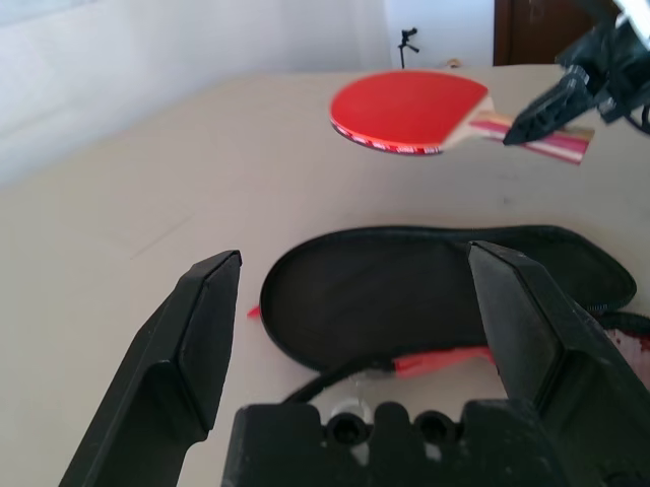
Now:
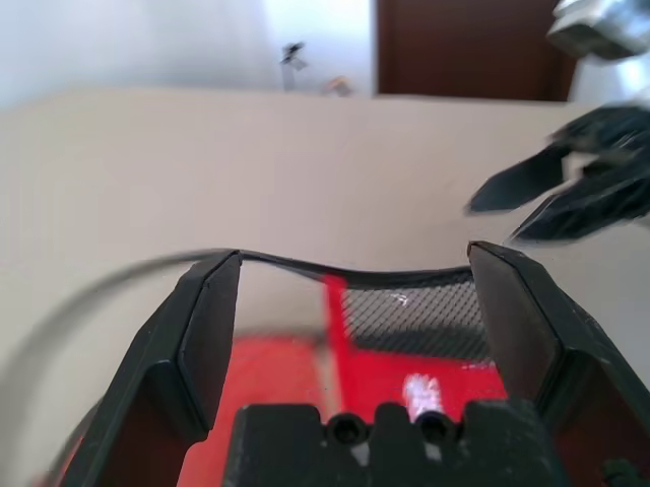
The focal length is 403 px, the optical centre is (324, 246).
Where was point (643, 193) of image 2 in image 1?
out of view
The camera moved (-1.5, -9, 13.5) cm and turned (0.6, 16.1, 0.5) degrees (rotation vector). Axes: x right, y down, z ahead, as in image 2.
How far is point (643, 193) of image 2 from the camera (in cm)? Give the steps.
In image 1: out of view, so can't triangulate
Depth by eye: about 21.2 cm
